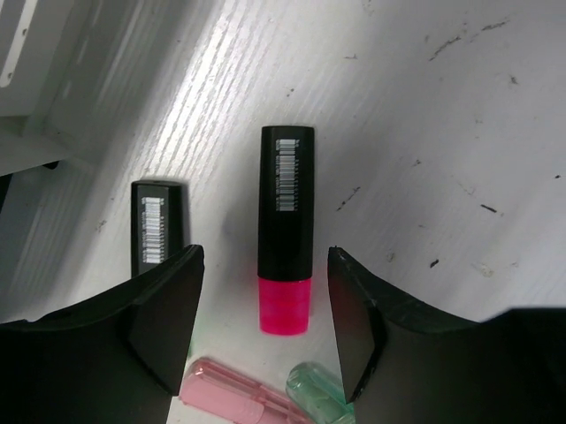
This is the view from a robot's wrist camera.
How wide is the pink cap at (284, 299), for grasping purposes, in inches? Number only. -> 1.0
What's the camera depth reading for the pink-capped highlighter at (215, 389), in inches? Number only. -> 7.6
